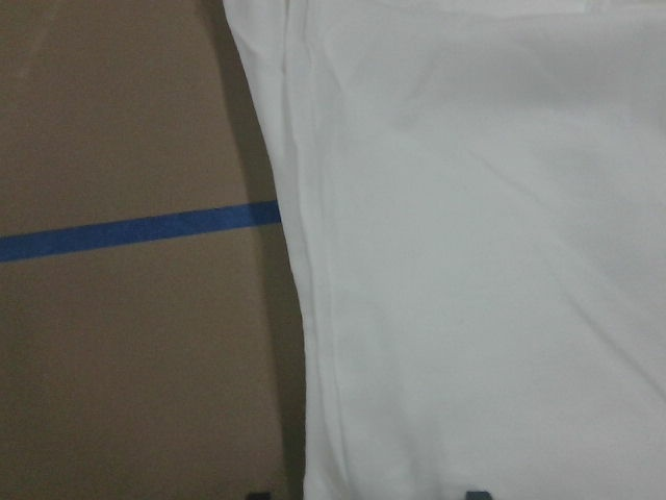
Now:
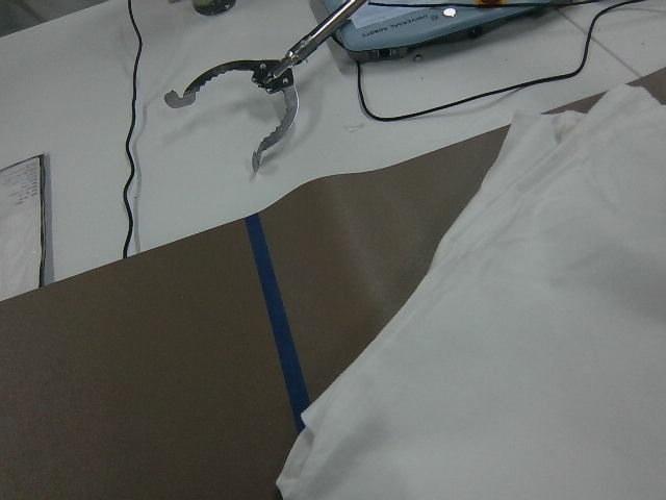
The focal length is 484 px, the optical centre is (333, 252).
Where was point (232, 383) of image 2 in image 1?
out of view
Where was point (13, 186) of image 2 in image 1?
out of view
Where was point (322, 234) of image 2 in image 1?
out of view
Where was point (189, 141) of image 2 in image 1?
out of view
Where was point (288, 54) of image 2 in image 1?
out of view
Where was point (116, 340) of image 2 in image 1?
out of view
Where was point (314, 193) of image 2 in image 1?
out of view
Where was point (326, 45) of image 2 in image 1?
out of view
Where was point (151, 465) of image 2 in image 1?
out of view
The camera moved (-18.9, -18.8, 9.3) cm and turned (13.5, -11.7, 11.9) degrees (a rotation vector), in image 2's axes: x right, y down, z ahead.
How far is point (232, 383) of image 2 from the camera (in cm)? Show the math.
In image 1: out of view, so can't triangulate
Estimated depth: about 26.1 cm
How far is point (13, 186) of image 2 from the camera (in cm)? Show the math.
In image 1: out of view, so can't triangulate
Estimated depth: about 56.4 cm
